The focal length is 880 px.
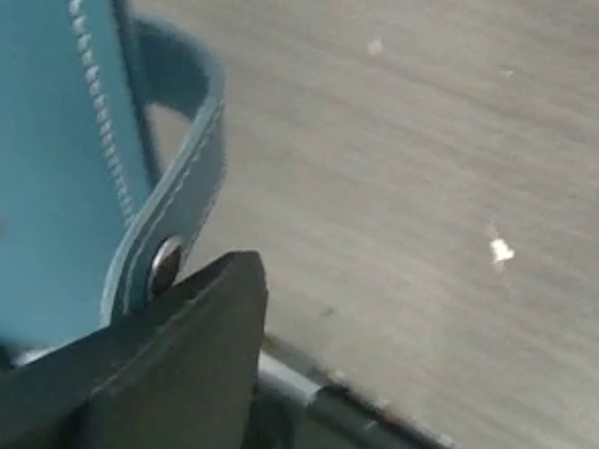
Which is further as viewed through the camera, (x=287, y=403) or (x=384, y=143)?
(x=287, y=403)

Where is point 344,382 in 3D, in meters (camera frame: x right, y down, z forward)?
(0.025, 0.082, 0.464)

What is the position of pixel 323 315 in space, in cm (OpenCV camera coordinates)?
(1.5, 4.7, 47.0)

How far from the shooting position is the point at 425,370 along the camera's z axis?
0.433 metres

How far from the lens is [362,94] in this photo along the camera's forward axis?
44.5cm

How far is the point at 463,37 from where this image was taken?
40.7cm

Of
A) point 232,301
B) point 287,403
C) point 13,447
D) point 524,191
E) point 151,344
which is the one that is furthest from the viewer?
point 287,403

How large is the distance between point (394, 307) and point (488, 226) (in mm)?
67

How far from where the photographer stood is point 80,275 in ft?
0.489

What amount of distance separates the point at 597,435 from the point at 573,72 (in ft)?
0.532

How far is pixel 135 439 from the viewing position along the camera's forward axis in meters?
0.096

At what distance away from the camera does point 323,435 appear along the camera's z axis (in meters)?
0.464

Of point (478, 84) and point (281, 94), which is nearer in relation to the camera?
point (478, 84)

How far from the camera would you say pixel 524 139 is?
0.392 meters

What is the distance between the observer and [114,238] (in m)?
0.143

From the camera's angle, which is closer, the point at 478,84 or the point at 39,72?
the point at 39,72

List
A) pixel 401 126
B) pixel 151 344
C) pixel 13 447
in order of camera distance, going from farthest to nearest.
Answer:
pixel 401 126, pixel 151 344, pixel 13 447

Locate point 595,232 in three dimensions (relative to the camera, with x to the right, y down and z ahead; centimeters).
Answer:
(13.1, 0.4, 37.3)

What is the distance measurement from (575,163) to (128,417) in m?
0.319

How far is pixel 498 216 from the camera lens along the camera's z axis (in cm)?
40.2

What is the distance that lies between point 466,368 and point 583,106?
5.39 inches

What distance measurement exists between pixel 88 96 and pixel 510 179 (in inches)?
12.08

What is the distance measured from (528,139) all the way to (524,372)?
10.8 centimetres
